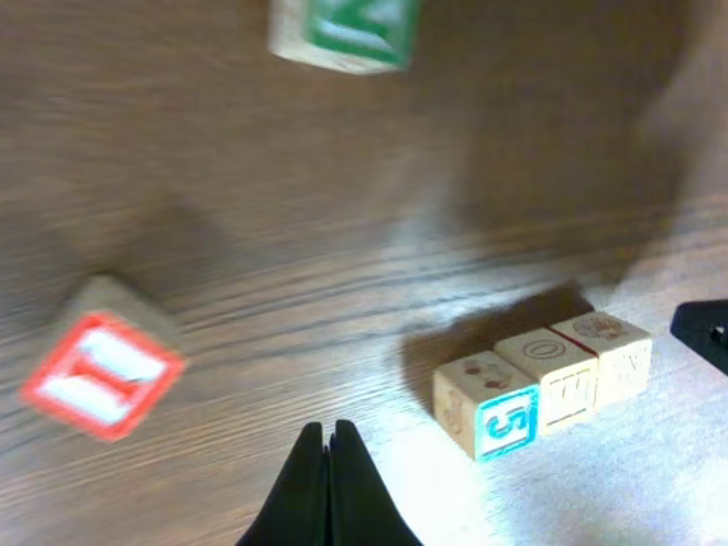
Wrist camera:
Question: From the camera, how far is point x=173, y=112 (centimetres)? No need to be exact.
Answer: 14

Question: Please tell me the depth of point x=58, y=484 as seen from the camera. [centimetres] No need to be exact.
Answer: 16

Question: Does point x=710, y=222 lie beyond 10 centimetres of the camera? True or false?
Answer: true

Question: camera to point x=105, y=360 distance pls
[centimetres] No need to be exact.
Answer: 13

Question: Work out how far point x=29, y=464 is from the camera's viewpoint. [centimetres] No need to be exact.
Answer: 15

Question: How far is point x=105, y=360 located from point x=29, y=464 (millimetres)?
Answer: 65

